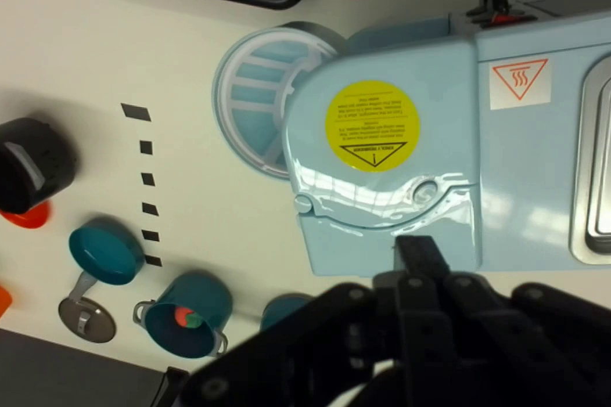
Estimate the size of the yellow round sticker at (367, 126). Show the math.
Actual span ≈ 6.3 cm
Opposite edges: (325, 126), (419, 126)
Span in pixels = 419 - 325 = 94 px
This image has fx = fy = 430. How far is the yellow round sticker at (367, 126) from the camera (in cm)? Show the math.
Depth = focal length × actual span / span in pixels = 430 × 6.3 / 94 = 28.8 cm
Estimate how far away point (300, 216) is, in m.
0.336
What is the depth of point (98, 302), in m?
0.770
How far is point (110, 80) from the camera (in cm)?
54.1
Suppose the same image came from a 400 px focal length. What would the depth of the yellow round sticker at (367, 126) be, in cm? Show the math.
Depth = focal length × actual span / span in pixels = 400 × 6.3 / 94 = 26.8 cm
